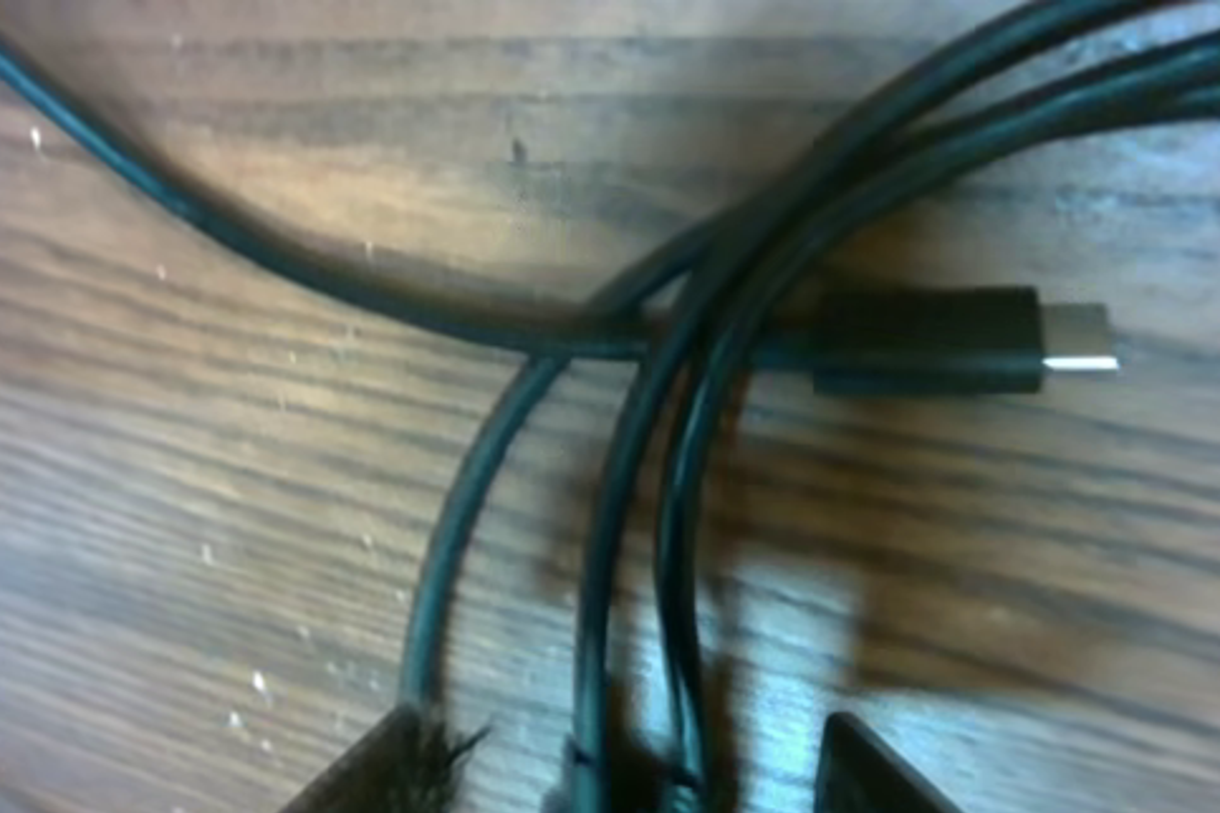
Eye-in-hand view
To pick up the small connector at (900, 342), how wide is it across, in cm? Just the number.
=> 1
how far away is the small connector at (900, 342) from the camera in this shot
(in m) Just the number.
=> 0.09
